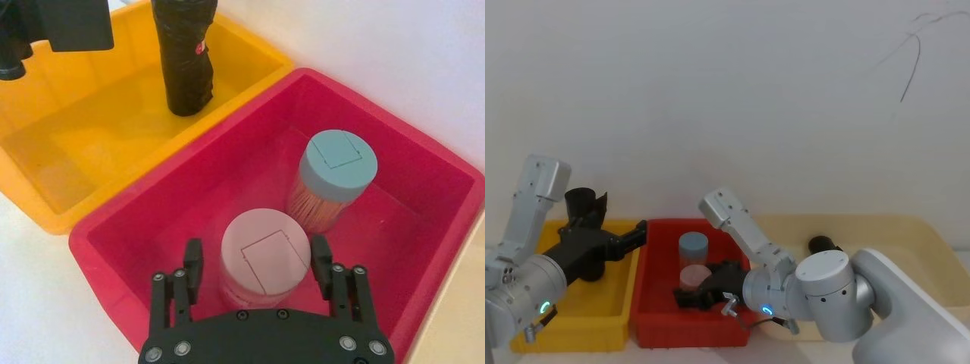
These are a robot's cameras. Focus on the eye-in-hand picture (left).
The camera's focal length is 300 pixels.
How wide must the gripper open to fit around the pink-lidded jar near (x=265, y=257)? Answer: 0.050 meters
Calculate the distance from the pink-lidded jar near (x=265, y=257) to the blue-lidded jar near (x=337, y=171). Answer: 0.076 meters
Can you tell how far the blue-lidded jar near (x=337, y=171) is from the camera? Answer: 0.190 meters
